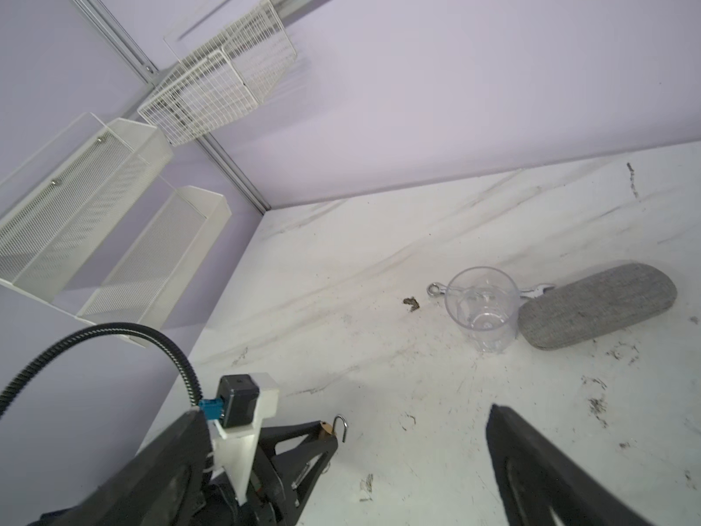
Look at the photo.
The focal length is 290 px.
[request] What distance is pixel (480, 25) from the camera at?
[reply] Estimated at 42.0 centimeters.
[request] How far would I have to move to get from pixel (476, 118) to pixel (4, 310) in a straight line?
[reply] Looks like 86.2 centimeters.
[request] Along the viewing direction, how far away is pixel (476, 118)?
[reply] 52.6 centimeters, roughly.
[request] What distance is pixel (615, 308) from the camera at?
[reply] That's 34.3 centimeters.
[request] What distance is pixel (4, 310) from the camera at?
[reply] Pixel (4, 310) sits about 47.8 centimeters away.
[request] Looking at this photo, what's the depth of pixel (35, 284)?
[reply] 41.4 centimeters.
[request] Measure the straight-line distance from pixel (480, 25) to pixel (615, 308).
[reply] Just about 39.3 centimeters.
